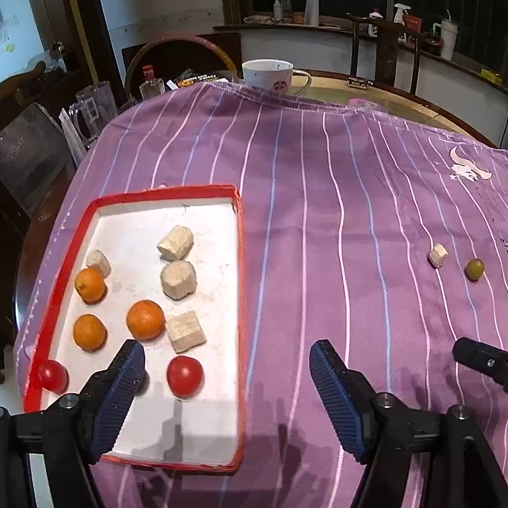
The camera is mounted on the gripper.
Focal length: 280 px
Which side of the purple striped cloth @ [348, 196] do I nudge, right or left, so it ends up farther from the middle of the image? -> left
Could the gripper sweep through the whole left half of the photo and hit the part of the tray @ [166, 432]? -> yes
